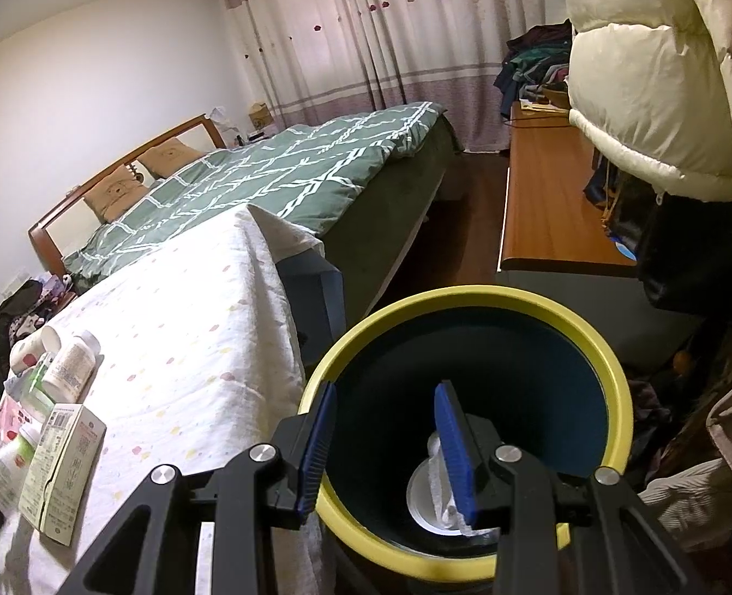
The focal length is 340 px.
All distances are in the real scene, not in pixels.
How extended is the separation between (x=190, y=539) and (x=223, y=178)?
6.583 ft

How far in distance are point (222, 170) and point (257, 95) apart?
5.536ft

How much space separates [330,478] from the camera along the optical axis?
20.8cm

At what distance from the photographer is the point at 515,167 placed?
797 millimetres

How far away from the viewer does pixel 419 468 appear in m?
0.308

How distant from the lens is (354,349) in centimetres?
28.0

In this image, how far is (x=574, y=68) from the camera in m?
0.265

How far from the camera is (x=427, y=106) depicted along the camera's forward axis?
1.743 m

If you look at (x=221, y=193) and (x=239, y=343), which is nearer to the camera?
(x=239, y=343)

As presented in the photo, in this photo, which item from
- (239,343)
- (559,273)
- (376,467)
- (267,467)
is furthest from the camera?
(559,273)

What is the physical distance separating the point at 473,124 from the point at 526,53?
3.193 feet

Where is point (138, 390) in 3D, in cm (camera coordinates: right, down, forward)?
(-19.6, 7.7, 23.1)

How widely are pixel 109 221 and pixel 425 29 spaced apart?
2.778m

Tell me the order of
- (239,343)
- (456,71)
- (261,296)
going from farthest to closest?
(456,71), (261,296), (239,343)

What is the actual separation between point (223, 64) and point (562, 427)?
3.882m

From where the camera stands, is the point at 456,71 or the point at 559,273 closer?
the point at 559,273

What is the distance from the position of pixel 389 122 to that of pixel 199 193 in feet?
3.611

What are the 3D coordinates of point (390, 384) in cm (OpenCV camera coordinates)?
(2.2, 8.2, 30.7)

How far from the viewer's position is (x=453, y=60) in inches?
84.55

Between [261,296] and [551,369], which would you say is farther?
[261,296]

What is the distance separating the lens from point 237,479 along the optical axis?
66mm

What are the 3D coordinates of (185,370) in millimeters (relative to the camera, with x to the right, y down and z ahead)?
(-142, 55, 232)

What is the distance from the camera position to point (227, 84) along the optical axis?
2.757m
